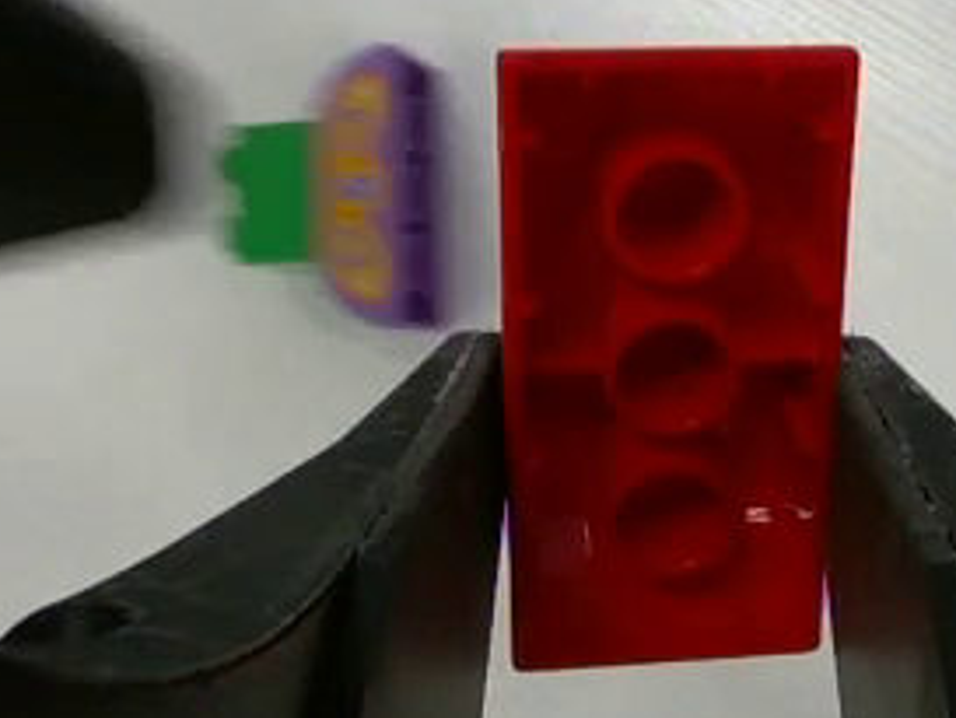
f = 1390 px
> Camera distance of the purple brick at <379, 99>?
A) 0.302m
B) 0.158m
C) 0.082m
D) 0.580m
A)
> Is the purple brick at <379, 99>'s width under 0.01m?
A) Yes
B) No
B)
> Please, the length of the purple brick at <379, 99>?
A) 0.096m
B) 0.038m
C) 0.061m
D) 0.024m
C)
